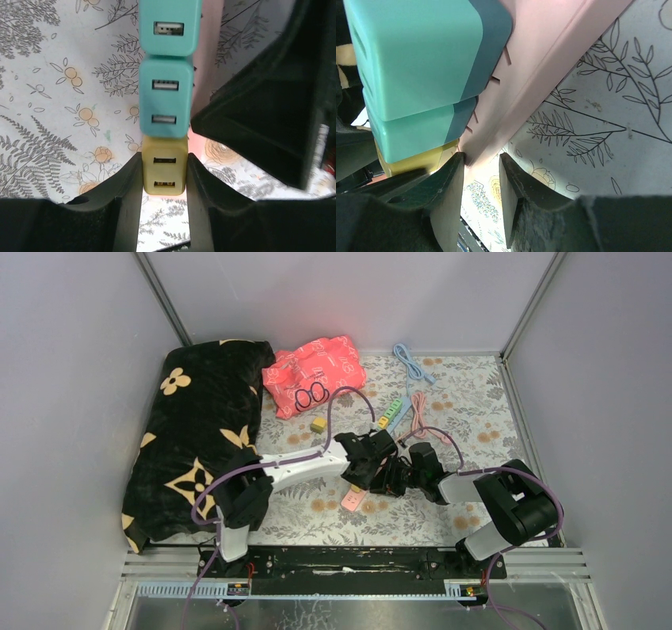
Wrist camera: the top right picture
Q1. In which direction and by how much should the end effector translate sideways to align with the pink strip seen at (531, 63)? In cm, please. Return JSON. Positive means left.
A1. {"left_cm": -1.7}

